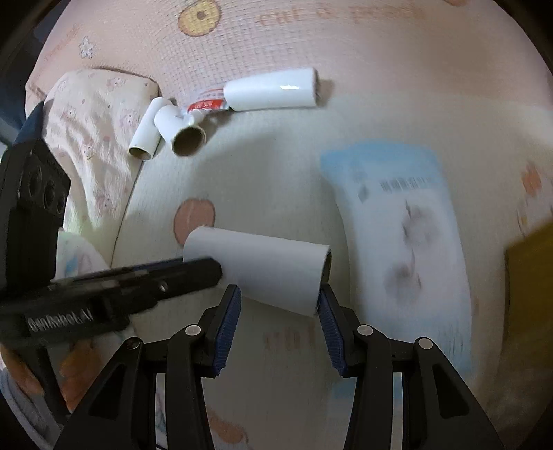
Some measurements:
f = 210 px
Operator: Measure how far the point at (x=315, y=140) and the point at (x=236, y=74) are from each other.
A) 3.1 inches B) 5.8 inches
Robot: B) 5.8 inches
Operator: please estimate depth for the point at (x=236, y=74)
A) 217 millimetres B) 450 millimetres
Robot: A) 217 millimetres
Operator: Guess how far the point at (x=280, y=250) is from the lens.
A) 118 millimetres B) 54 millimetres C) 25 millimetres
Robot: A) 118 millimetres
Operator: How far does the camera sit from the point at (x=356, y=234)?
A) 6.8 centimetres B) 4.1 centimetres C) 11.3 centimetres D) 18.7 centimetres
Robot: C) 11.3 centimetres
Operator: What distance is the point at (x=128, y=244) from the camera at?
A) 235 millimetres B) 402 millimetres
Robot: A) 235 millimetres
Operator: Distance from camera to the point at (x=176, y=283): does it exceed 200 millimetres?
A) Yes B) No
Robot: B) No
